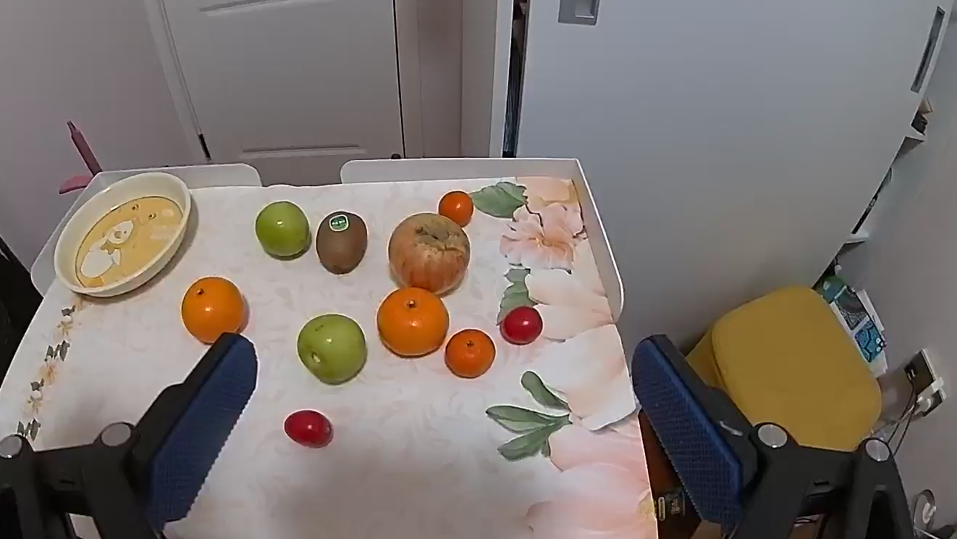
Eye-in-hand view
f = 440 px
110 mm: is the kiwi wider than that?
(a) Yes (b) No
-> b
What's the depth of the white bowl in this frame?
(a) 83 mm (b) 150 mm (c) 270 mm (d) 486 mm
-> d
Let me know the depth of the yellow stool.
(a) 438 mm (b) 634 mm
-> b
